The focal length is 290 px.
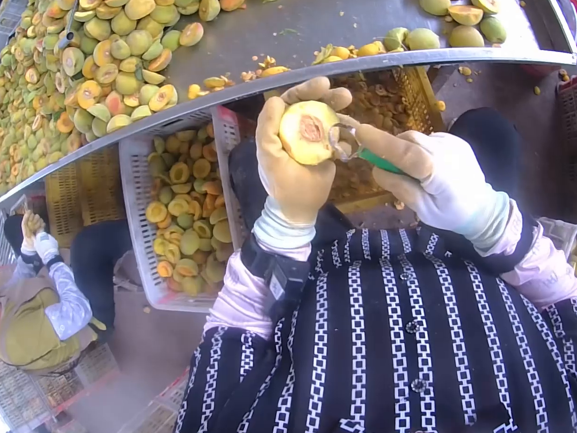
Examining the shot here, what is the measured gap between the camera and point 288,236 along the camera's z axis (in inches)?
11.52

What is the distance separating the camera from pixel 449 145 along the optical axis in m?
0.220

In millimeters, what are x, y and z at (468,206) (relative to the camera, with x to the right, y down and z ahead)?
(154, -7, 210)

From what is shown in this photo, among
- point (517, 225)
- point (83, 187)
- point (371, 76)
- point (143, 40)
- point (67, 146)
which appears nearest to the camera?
point (517, 225)

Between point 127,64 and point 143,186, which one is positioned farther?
point 143,186

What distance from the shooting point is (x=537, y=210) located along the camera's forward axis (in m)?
0.640

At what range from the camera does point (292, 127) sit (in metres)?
0.247

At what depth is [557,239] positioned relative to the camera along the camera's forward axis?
1.625ft

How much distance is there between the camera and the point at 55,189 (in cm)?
102.0

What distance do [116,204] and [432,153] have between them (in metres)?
1.246

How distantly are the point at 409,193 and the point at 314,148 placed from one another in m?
0.095

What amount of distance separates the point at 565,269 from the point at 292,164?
0.329 m

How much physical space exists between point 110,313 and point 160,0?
3.292ft

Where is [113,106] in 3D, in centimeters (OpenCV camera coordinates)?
(-39.0, -23.9, 51.4)

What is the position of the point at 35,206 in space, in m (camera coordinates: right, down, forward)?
(-1.377, -0.036, 1.099)

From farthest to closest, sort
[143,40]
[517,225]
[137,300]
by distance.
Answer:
[137,300], [143,40], [517,225]

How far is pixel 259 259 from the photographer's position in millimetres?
298

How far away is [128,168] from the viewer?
739 mm

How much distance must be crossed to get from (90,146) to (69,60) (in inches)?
8.78

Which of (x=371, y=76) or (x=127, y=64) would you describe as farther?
(x=371, y=76)

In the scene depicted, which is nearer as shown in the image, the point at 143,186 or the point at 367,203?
the point at 367,203

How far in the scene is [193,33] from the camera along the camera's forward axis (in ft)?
1.538

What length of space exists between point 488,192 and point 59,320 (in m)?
0.987
